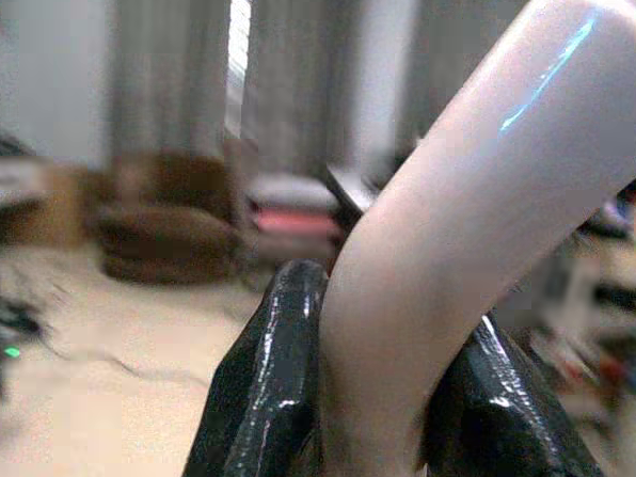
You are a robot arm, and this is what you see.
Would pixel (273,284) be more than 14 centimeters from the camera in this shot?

no

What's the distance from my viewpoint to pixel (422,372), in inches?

2.5 inches

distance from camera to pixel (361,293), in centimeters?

6.4 centimeters

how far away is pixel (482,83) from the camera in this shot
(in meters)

0.062 meters

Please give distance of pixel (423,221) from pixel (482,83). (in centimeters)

2.2 centimeters

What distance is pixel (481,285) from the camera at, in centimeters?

6.0 centimeters

